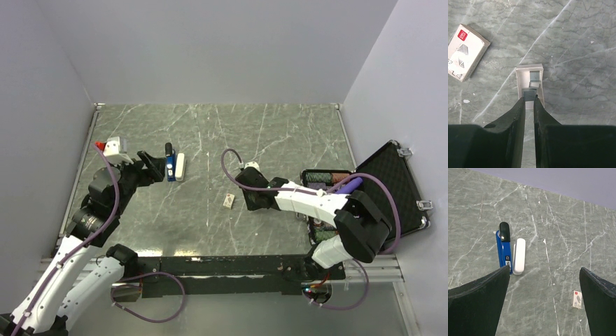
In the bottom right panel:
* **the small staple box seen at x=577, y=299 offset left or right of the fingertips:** right: 9.3 centimeters
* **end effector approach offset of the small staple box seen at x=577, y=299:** 8.5 centimeters
